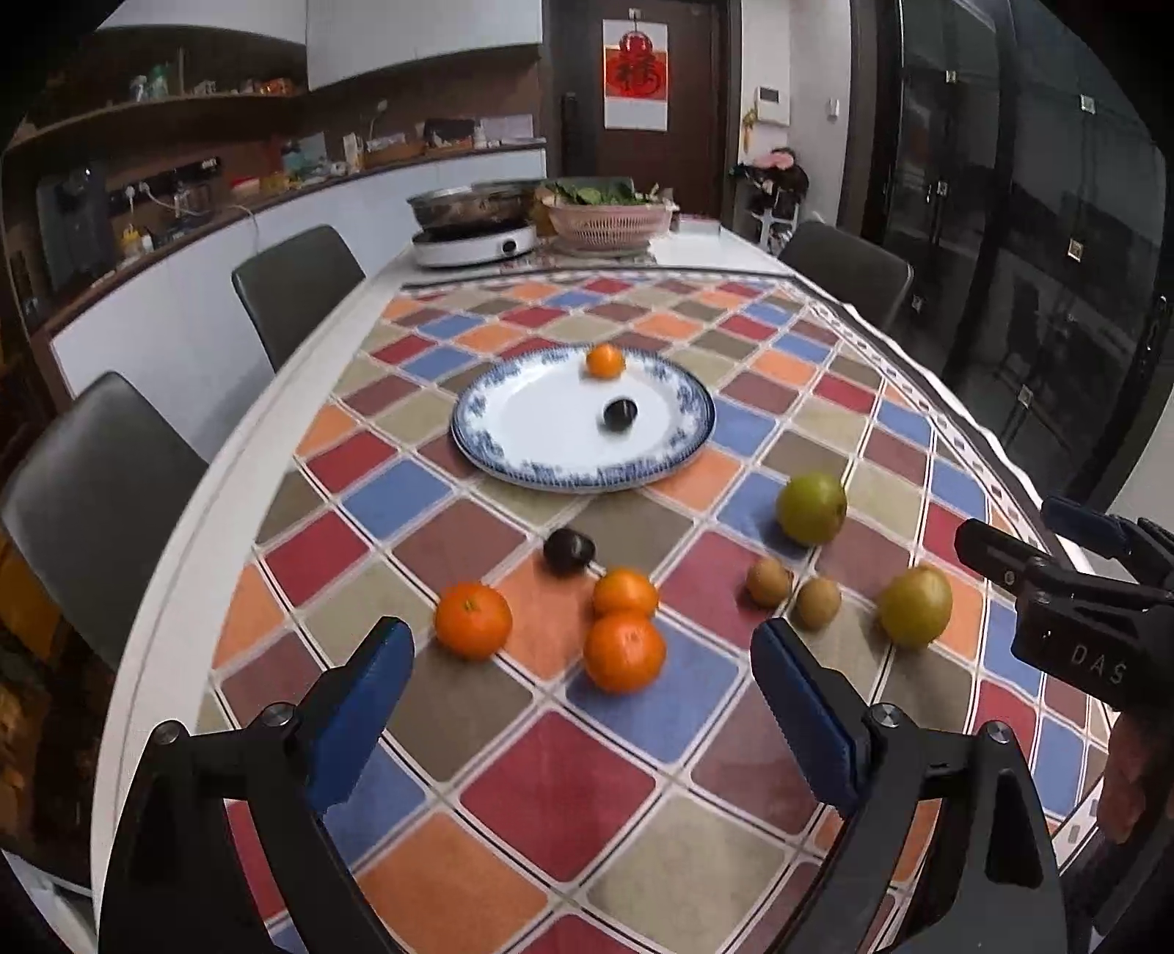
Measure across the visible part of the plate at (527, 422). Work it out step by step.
True span ≈ 21.4 cm
Edges: (452, 418), (714, 418)
Span in the image = 714 - 452 = 262 px
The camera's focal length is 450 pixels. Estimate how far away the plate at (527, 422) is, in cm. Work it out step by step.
Distance from the camera = focal length × true span / span in the image = 450 × 21.4 / 262 = 36.8 cm
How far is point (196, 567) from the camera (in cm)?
26.1
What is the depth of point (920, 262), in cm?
119.6
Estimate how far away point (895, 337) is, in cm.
147.3
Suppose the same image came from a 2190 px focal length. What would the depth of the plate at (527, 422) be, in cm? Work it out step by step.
Distance from the camera = focal length × true span / span in the image = 2190 × 21.4 / 262 = 178.9 cm
